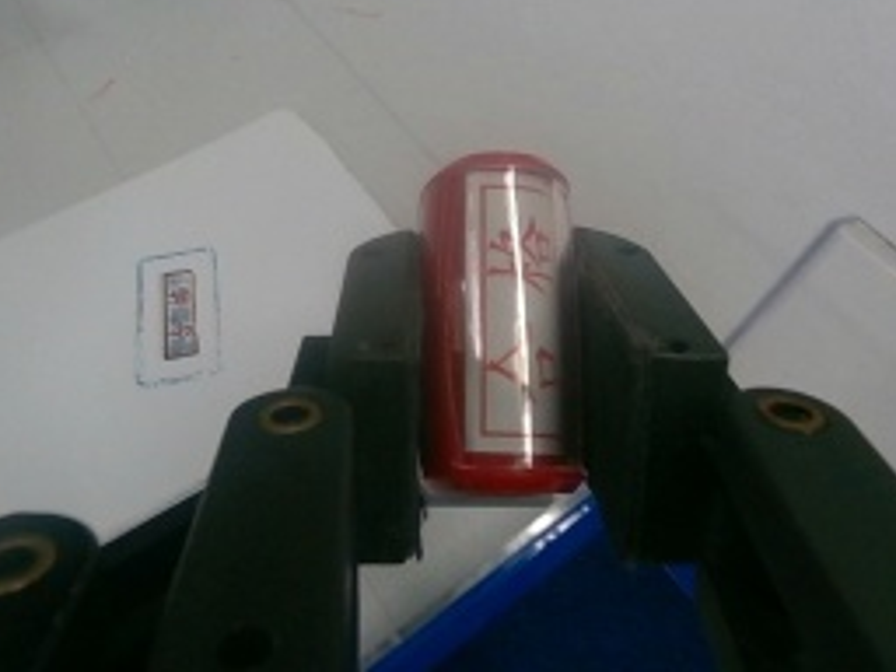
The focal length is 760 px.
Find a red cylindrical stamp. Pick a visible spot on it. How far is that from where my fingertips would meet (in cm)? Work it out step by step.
Where the fingertips would meet: at (485, 295), depth ≈ 11.2 cm
Red cylindrical stamp: at (495, 320), depth ≈ 9.2 cm
Ahead = object depth − fingertip depth = 9.2 − 11.2 = -2.0 cm
Right of the fingertips ≈ 0.0 cm
Down from the fingertips ≈ 0.2 cm
Total distance = √(ahead² + right² + down²) = √((-2.0)² + 0.0² + 0.2²) = 2.0 cm
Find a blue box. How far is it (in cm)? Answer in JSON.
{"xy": [526, 603], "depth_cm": 17.0}
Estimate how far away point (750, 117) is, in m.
0.274
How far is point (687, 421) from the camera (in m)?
0.074
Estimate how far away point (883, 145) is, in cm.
26.6
